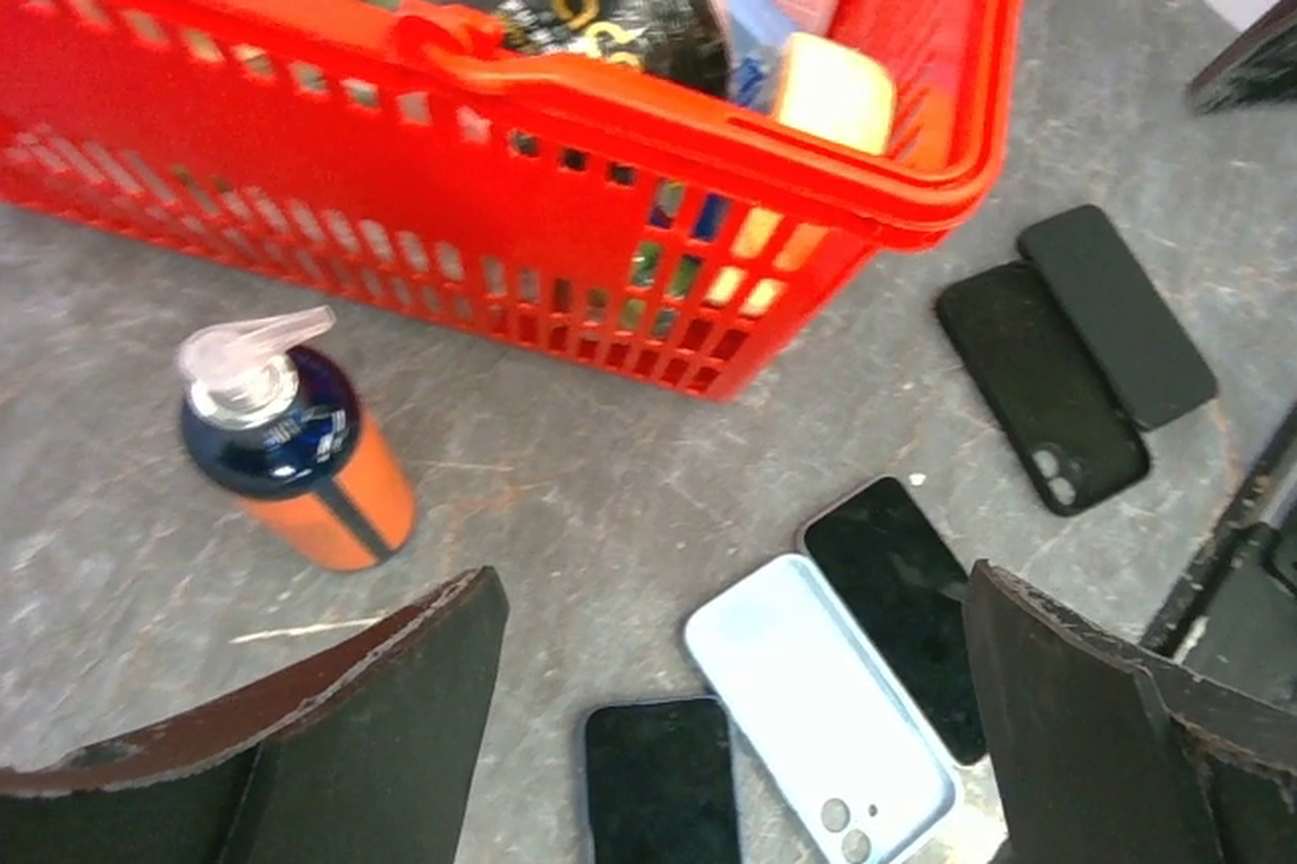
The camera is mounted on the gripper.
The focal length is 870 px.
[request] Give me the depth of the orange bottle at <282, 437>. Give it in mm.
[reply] Depth: 273 millimeters.
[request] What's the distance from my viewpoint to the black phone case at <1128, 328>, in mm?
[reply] 525 millimeters from the camera.
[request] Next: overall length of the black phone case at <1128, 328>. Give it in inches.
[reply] Around 5.7 inches long.
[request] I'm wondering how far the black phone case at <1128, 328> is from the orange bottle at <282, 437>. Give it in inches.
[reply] I get 18.3 inches.
